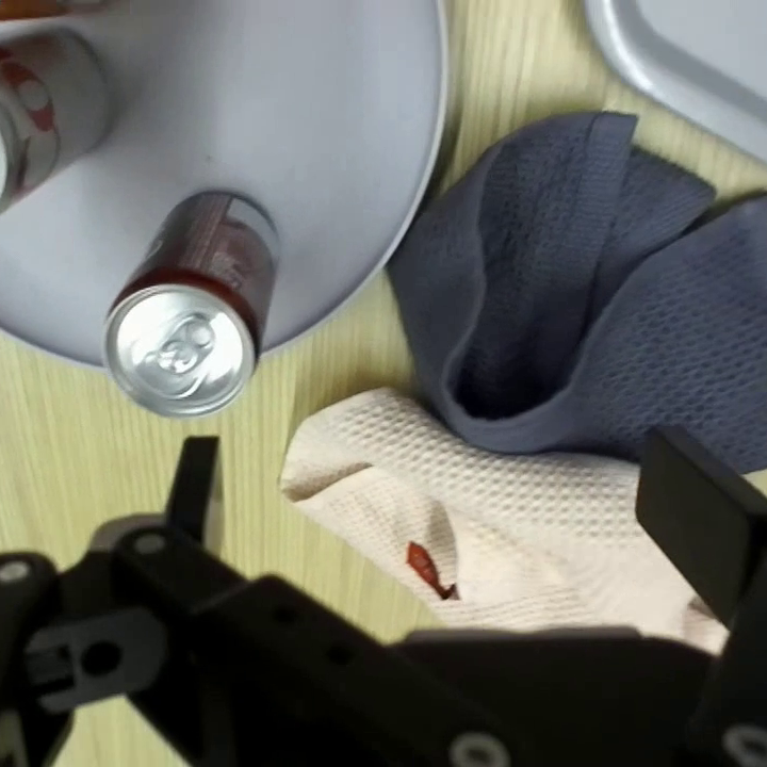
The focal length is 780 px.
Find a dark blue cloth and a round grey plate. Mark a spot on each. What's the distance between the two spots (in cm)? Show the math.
Dark blue cloth: pixel (640, 283), depth: about 32.1 cm
Round grey plate: pixel (284, 94), depth: about 32.8 cm
Difference across the image: about 16.8 cm
Depth difference = 32.8 - 32.1 = 0.7 cm
Straight-line distance = sqrt(difference across the image^2 + depth difference^2) = sqrt(16.8^2 + 0.7^2) = 16.8 cm
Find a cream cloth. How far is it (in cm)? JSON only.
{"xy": [521, 523], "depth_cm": 33.8}
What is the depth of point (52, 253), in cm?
37.2
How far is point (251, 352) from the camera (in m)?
0.269
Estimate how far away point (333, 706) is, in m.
0.076
